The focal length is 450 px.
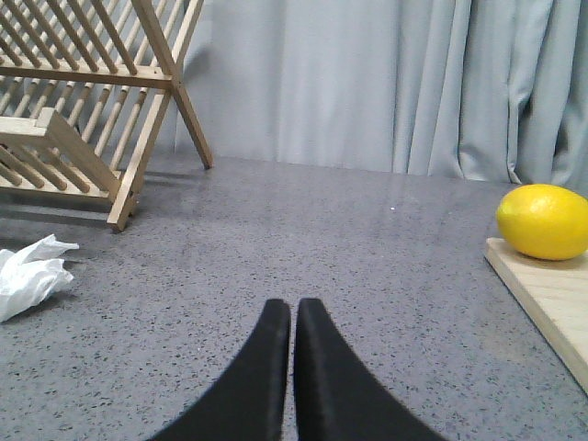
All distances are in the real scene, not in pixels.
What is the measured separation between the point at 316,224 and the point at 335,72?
1.076 ft

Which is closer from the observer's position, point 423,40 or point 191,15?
point 191,15

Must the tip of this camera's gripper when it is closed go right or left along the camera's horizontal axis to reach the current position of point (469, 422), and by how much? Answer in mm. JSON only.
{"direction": "right", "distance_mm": 88}

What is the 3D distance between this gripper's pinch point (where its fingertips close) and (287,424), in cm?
12.9

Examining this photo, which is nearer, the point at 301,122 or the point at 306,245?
the point at 306,245

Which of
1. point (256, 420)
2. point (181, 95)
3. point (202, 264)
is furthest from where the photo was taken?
point (181, 95)

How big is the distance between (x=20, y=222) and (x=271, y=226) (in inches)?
9.41

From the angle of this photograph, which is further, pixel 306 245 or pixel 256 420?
pixel 306 245

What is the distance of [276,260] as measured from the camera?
39.3cm

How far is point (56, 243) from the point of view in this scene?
0.336 m

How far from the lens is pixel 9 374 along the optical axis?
238 mm

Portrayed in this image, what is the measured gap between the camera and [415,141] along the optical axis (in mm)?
737

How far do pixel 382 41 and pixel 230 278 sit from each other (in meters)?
0.493

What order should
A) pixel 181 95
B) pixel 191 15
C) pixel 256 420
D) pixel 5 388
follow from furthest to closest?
pixel 191 15 > pixel 181 95 > pixel 5 388 > pixel 256 420

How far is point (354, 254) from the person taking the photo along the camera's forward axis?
418 millimetres

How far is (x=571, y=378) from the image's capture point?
268 mm

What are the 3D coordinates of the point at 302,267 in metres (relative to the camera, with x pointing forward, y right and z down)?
(0.383, 0.007, 0.056)

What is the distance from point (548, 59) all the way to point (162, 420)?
70.2 cm

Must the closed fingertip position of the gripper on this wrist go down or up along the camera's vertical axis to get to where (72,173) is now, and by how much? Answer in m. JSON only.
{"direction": "up", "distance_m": 0.057}

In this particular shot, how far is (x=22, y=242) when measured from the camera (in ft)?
1.289

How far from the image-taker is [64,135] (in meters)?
0.337

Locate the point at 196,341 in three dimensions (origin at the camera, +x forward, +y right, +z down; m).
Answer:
(0.275, -0.059, 0.084)

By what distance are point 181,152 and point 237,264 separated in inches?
17.16

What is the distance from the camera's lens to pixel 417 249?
1.450ft

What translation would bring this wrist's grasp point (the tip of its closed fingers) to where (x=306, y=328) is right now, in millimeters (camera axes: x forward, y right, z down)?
(-21, 3, -6)

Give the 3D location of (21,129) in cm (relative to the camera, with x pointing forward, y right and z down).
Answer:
(31.7, -18.9, -5.0)

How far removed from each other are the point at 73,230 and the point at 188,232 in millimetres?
104
